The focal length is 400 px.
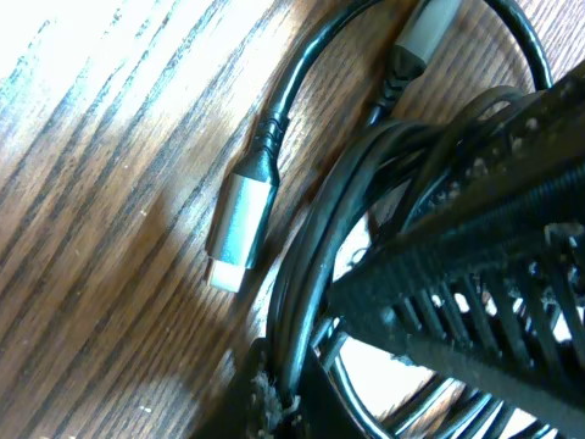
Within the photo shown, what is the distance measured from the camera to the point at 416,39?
3.90 inches

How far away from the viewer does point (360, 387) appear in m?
0.125

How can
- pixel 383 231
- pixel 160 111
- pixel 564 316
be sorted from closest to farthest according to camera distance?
pixel 564 316
pixel 160 111
pixel 383 231

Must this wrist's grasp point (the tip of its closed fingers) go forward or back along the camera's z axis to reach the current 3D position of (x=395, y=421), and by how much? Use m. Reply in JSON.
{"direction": "forward", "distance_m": 0.038}

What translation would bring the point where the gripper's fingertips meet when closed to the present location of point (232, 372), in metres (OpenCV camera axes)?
(-0.014, 0.007, 0.009)

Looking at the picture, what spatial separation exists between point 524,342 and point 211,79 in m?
0.082

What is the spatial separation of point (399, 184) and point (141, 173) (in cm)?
6.4

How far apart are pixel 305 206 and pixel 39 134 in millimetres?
61

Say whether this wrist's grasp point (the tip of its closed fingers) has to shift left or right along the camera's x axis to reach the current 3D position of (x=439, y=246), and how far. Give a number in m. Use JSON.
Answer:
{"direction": "right", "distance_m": 0.027}

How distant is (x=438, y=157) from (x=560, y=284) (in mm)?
46

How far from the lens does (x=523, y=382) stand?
2.74 inches

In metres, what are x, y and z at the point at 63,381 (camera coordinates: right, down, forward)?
(-0.051, 0.036, 0.087)

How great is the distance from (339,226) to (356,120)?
0.109 ft

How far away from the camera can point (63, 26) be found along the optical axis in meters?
0.075

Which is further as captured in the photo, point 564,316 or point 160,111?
point 160,111

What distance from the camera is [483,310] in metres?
0.072

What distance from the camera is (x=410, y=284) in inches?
3.08

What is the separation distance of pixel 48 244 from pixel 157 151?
0.030m

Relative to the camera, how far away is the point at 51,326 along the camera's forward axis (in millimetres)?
84

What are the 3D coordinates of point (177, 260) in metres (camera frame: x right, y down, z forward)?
(-0.027, 0.010, 0.093)

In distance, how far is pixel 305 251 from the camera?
88mm

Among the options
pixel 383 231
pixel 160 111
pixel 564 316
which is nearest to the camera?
pixel 564 316

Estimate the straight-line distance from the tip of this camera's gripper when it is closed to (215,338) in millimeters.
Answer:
19

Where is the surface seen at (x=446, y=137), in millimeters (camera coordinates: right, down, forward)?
(39, -21, 100)

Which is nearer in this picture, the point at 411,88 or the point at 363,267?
the point at 363,267

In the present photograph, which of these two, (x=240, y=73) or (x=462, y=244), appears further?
(x=240, y=73)

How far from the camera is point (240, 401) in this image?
0.064 m
